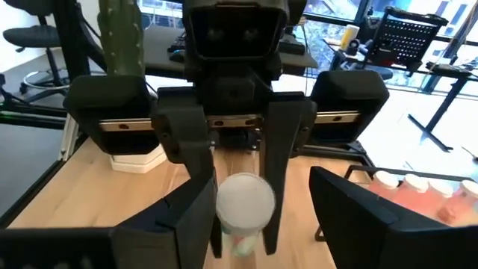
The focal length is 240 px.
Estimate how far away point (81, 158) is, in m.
0.535
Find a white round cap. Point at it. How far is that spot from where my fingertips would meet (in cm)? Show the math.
Where the fingertips would meet: pixel (267, 175), depth ≈ 10.9 cm
White round cap: pixel (246, 199), depth ≈ 11.0 cm
Forward = object depth − fingertip depth = 11.0 − 10.9 = 0.1 cm
Right of the fingertips ≈ -0.9 cm
Down from the fingertips ≈ 1.1 cm
Straight-line distance = √(forward² + right² + down²) = √(0.1² + (-0.9)² + 1.1²) = 1.4 cm
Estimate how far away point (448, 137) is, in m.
2.765
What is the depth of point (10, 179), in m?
0.461
